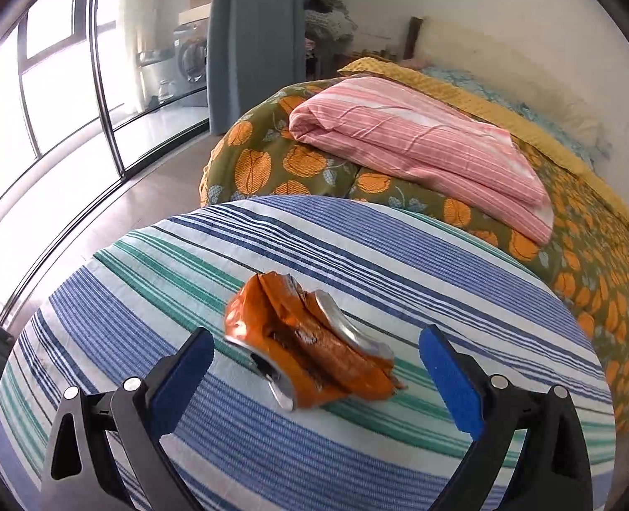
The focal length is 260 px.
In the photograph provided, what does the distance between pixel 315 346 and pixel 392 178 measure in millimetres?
223

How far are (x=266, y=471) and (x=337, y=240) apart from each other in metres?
0.172

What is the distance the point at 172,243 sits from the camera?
188 mm

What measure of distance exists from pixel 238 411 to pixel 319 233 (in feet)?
0.478

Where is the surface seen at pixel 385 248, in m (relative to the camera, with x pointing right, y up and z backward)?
(0.059, 0.006, -0.207)

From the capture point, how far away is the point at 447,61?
1206 millimetres

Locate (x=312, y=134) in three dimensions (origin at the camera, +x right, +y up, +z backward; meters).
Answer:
(-0.002, 0.141, -0.274)

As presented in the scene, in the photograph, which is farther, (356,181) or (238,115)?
(238,115)

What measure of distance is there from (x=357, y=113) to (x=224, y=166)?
0.165 m

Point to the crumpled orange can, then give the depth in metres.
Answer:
(305, 348), 0.102 metres

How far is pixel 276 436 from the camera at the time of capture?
10.9cm

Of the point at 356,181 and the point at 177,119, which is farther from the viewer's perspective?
the point at 177,119

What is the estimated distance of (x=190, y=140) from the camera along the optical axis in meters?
1.332

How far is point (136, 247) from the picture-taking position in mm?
180

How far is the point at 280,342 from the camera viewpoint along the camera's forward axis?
0.100 m

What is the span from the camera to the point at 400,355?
146 millimetres

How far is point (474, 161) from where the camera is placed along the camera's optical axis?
0.219 m

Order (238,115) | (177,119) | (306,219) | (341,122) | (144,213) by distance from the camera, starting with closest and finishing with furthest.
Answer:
(306,219)
(341,122)
(144,213)
(238,115)
(177,119)
